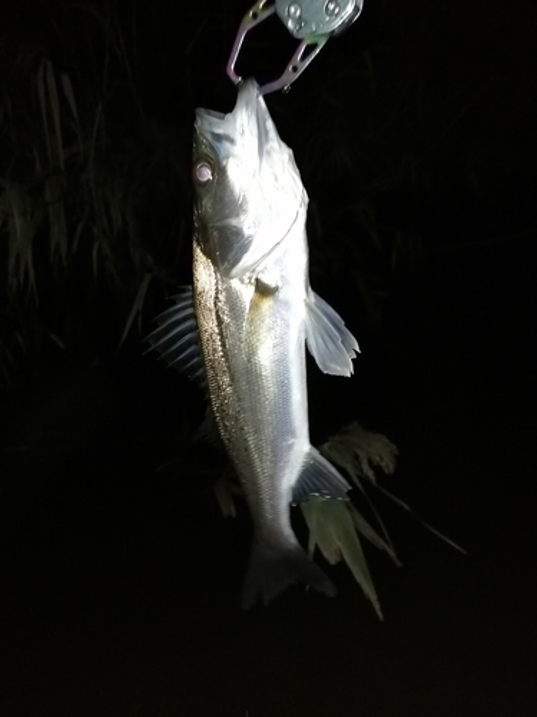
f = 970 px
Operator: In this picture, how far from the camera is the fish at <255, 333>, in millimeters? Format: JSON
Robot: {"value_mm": 755}
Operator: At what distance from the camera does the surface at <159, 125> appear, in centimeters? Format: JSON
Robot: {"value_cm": 112}
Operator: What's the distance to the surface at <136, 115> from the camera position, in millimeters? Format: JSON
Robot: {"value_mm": 1128}
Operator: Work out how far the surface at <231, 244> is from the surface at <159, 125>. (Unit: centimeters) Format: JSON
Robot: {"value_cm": 44}
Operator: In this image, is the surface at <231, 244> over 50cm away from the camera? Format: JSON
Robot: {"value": true}
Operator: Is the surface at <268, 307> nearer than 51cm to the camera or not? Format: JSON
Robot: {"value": false}
